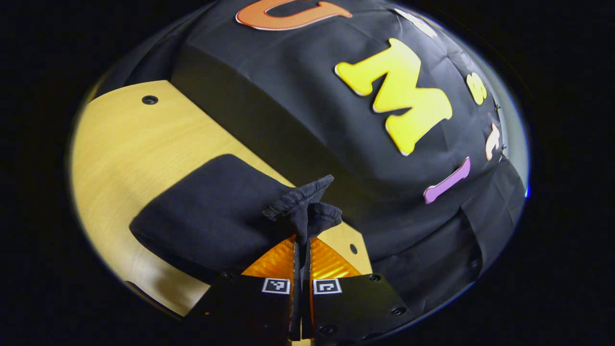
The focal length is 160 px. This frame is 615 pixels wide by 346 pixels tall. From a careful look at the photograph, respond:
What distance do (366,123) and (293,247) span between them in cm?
36.7

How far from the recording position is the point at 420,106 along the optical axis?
12.35 inches

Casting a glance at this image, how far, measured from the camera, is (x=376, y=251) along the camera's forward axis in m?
0.742

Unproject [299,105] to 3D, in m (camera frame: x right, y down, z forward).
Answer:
(-0.017, -0.189, 0.331)

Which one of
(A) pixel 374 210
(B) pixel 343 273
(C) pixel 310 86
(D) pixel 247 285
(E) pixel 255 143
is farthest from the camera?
(A) pixel 374 210

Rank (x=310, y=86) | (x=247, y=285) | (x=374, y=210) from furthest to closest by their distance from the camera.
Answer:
1. (x=374, y=210)
2. (x=310, y=86)
3. (x=247, y=285)

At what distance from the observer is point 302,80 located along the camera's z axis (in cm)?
29.4

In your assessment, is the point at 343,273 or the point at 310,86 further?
the point at 310,86

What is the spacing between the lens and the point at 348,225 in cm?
62.6

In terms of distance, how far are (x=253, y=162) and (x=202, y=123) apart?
204 millimetres

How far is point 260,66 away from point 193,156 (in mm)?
282

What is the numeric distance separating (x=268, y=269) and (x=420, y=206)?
0.711 metres

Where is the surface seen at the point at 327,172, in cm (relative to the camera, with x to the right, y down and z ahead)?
(6.3, -1.0, 44.8)

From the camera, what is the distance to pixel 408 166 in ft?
1.389

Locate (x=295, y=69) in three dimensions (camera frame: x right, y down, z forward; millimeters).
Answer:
(-26, -281, 278)

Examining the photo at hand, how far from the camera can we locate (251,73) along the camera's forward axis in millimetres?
275

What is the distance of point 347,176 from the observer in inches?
17.72

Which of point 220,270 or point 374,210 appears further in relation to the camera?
point 374,210

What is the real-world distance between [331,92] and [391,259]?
3.680 feet

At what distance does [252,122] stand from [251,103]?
0.058m

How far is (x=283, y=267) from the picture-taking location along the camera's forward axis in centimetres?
8.2

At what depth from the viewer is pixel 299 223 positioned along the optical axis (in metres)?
0.129

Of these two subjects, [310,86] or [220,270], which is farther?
[310,86]
